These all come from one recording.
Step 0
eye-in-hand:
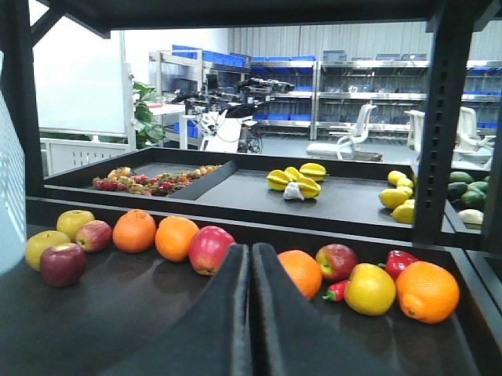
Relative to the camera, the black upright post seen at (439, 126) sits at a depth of 72.5 cm.
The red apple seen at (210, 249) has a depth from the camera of 73.0 cm.
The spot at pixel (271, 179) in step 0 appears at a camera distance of 136.4 cm.
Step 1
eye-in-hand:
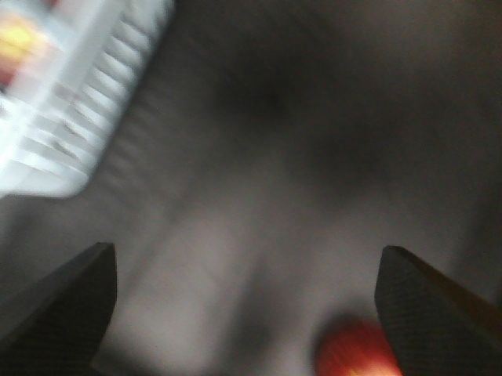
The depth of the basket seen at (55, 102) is 23.1 cm.
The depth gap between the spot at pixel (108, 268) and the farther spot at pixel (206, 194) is 24.0 cm.
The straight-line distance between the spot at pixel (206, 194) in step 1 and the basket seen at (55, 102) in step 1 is 15.5 cm.
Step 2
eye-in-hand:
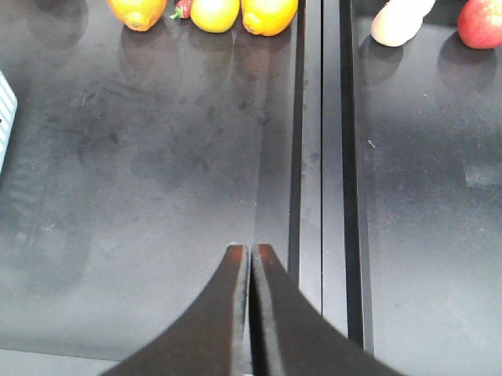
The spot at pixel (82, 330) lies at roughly 42.4 cm from the camera.
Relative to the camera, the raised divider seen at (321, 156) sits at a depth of 52.8 cm.
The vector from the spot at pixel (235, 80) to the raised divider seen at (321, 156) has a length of 19.2 cm.
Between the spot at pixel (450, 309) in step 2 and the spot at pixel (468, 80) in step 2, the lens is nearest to the spot at pixel (450, 309) in step 2.
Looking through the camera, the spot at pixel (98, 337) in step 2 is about 42.2 cm away.
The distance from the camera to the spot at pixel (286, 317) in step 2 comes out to 7.8 cm.
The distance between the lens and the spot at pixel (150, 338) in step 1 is 32.9 cm.
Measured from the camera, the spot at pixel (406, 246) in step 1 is 34.4 cm away.
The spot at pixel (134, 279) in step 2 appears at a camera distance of 45.3 cm.
